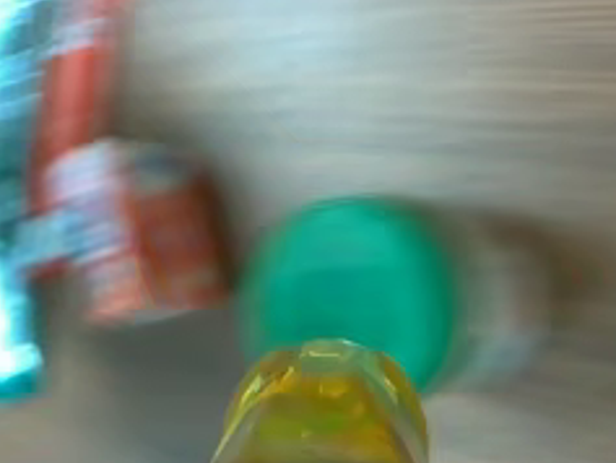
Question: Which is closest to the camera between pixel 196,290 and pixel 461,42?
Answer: That's pixel 461,42.

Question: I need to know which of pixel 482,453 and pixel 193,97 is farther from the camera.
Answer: It's pixel 193,97.

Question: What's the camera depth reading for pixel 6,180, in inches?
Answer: It's 17.4 inches away.

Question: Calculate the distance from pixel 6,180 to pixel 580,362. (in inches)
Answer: Just about 12.0 inches.

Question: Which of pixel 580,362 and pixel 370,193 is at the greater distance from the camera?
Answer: Pixel 370,193 is further.

